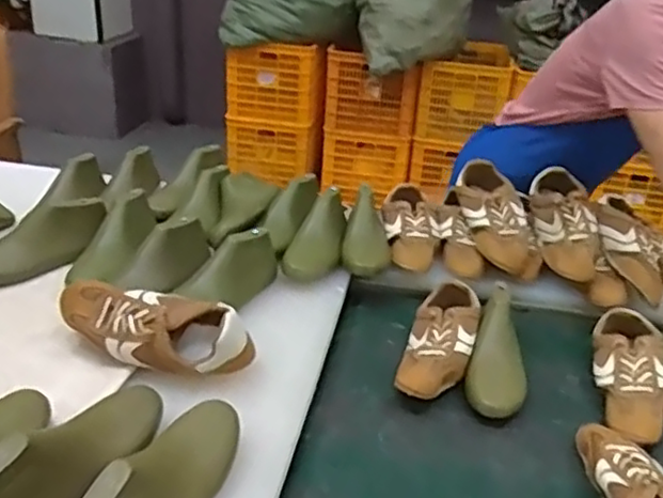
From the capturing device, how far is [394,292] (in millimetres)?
1276

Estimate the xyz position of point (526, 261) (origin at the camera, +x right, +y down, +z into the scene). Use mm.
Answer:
(346, 22, 1217)

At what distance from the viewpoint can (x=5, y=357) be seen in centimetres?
98.2

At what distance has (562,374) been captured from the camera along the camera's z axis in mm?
1081

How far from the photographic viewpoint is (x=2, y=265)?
1.14 metres

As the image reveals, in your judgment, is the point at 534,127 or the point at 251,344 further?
the point at 534,127

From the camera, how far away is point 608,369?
102.3cm

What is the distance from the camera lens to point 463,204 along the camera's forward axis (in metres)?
1.33

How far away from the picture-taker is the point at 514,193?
4.291ft

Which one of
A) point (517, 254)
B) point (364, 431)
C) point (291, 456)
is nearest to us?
point (291, 456)

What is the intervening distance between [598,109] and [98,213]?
0.90m

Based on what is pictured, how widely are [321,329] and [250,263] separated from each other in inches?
6.64

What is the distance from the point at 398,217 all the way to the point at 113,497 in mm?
809

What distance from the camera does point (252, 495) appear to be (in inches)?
30.25

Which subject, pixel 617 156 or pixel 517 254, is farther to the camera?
pixel 617 156

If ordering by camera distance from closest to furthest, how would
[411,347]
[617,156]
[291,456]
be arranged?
[291,456], [411,347], [617,156]

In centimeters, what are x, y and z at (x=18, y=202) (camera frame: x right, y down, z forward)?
(-67.4, -10.0, 154.8)

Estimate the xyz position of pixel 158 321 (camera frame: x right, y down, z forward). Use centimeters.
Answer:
(-22.8, 9.5, 93.6)

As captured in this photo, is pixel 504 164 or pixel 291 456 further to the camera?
pixel 504 164

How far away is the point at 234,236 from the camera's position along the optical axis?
1125 mm

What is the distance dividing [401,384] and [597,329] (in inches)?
14.43

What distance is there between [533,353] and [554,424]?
0.623 feet

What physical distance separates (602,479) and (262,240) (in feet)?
2.05
